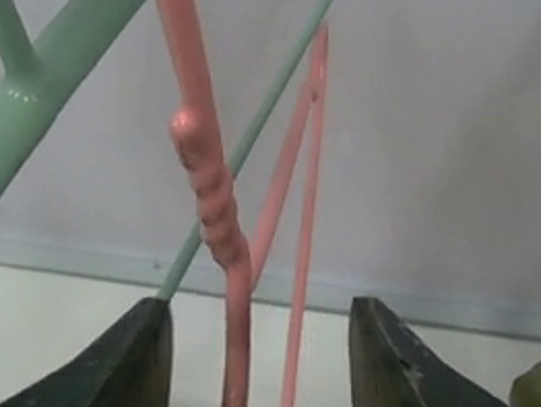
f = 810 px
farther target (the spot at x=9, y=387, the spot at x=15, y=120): The spot at x=9, y=387.
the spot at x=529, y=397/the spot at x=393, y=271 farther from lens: The spot at x=393, y=271.
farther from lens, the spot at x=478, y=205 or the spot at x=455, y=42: The spot at x=478, y=205.
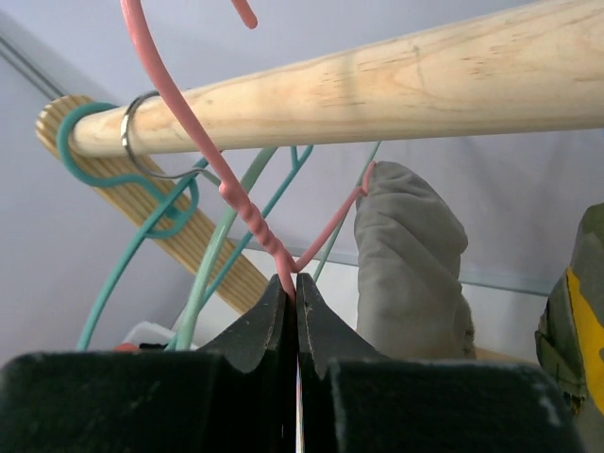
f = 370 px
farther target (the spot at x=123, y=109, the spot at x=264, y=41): The spot at x=264, y=41.
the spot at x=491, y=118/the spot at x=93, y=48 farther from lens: The spot at x=93, y=48.
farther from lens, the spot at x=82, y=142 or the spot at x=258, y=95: The spot at x=82, y=142.
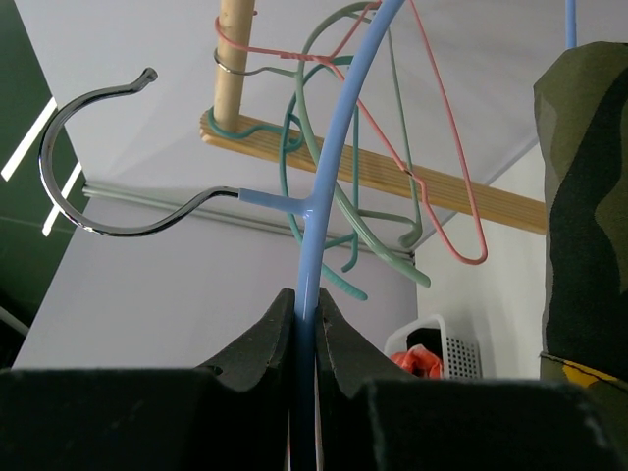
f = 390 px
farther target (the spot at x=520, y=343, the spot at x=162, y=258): The spot at x=162, y=258.
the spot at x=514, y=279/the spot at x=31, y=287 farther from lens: The spot at x=31, y=287.
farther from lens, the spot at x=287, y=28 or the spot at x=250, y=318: The spot at x=250, y=318.
